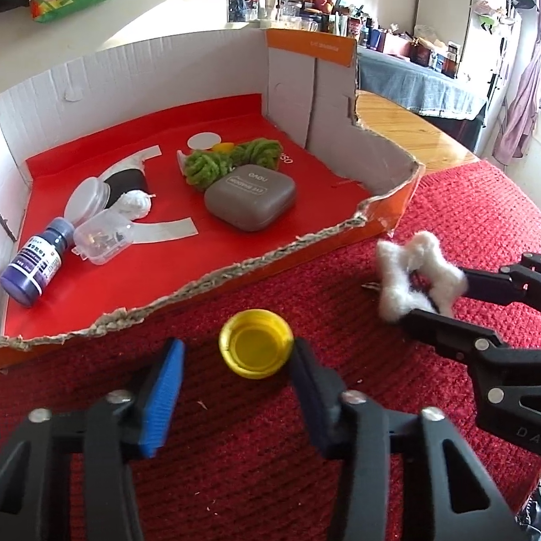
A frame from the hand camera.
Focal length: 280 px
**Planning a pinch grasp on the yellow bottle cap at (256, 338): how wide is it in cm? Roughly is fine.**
~3 centimetres

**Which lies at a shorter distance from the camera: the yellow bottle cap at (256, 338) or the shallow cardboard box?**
the yellow bottle cap

